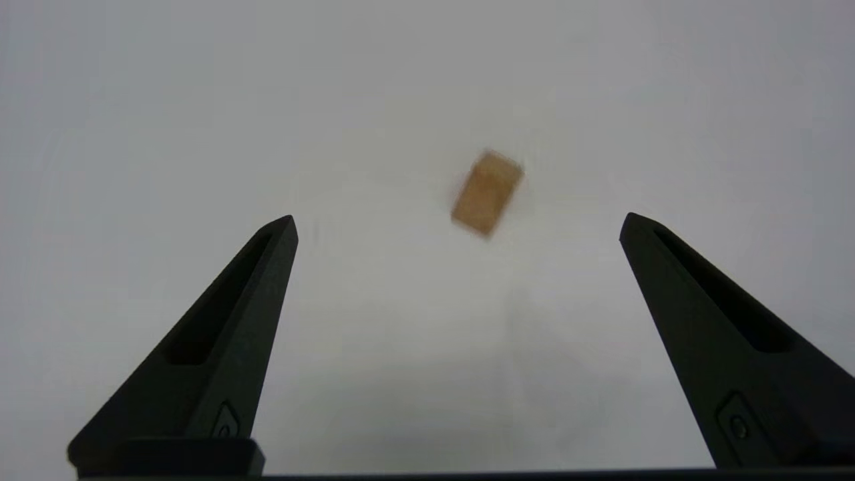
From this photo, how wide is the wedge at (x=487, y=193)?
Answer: 0.026 m
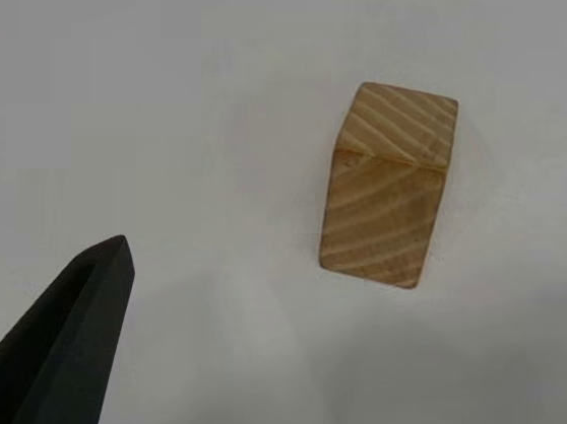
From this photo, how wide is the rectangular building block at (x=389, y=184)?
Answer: 0.025 m
